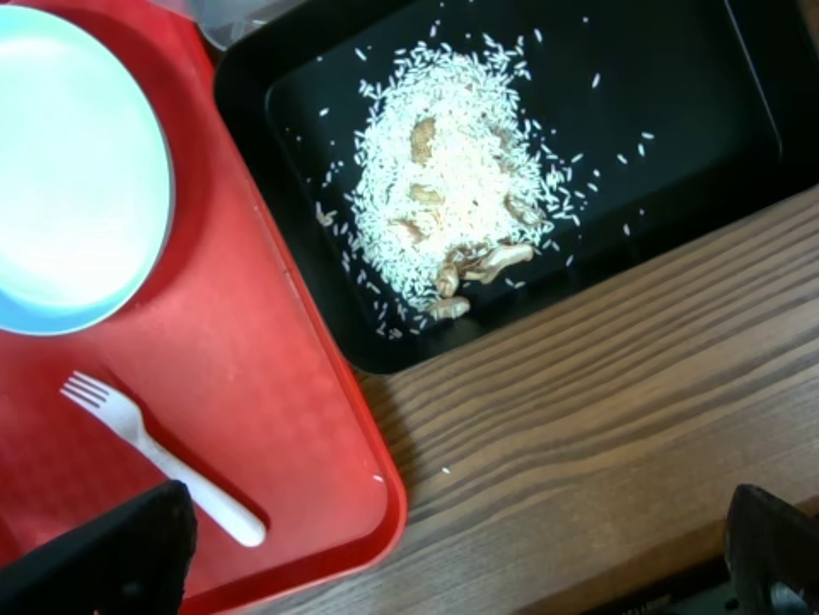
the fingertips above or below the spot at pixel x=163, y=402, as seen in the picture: Below
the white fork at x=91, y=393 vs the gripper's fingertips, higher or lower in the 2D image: Higher
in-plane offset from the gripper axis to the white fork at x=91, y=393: Left by 0.239 m; down by 0.128 m
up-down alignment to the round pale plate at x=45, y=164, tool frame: Up by 0.012 m
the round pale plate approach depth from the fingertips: 0.262 m
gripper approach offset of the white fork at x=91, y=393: 0.226 m
